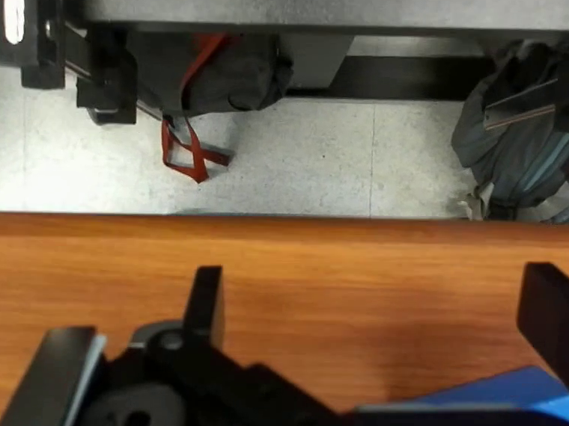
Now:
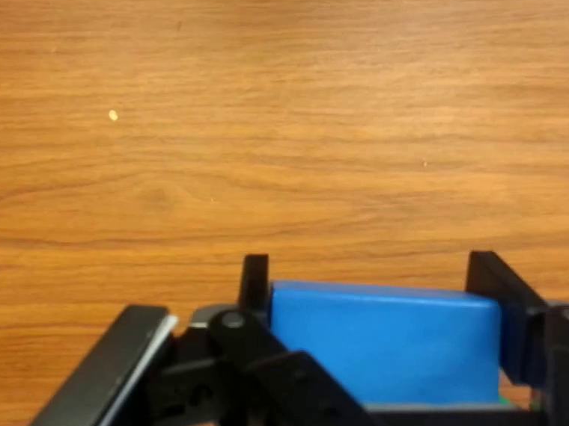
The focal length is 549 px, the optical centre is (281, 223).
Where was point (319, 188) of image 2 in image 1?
out of view
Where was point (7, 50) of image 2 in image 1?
[15, 326]
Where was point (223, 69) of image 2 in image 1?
[313, 369]
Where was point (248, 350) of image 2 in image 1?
on the gripper
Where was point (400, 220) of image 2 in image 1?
out of view
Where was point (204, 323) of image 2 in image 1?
on the gripper
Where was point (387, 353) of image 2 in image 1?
out of view
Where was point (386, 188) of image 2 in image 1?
out of view
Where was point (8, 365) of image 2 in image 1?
out of view
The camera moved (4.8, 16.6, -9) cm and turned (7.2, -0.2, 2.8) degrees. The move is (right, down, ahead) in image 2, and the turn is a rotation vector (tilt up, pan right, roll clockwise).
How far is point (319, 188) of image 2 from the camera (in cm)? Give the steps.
In image 1: out of view, so can't triangulate
Depth ≈ 29.0 cm
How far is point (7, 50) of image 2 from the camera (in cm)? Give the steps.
In image 1: (15, 326)
Lens distortion: small
Corrected for the turn = (15, 326) rotated by (-7.2, 0.2, -2.8) degrees = (16, 413)
Disparity in y = 413 − 50 = 363 px
Pixels from centre = 413 − 223 = 190 px
Depth = (focal length × move down − pixels from centre × move ahead) / disparity = (549 × 16.6 − 190 × (-9)) / 363 = (9113.4 − (-1710)) / 363 = 10823.4 / 363 = 29.8 cm
